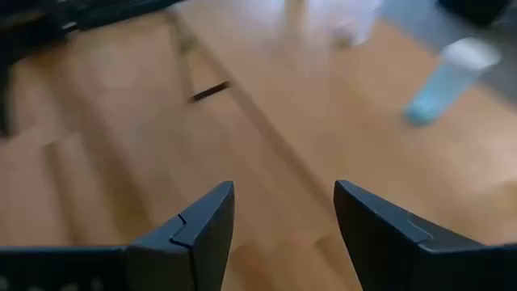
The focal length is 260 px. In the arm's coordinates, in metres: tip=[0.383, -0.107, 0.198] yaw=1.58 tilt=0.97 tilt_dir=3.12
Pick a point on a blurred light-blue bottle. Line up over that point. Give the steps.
Blurred light-blue bottle: at (448, 77)
Where the gripper would land: (266, 273)
Gap right in the picture: about 0.115 m
Gap up in the picture: about 0.092 m
Picture right, in the arm's axes = (cos(yaw), sin(yaw)) = (cos(1.58), sin(1.58)) = (-0.009, 1.000)
Picture up, in the arm's axes = (-sin(yaw), cos(yaw)) = (-1.000, -0.009)
Move = gap right * picture right + gap up * picture up = 0.115 * (-0.009, 1.000) + 0.092 * (-1.000, -0.009) = (-0.093, 0.114) m
New position = tip + move = (0.383, -0.107) + (-0.093, 0.114) = (0.290, 0.007) m
Length of the move = sqrt((-0.093)^2 + 0.114^2) = 0.147 m
Lined up before moving (within 0.02 m)? 0.147 >= 0.02, so no
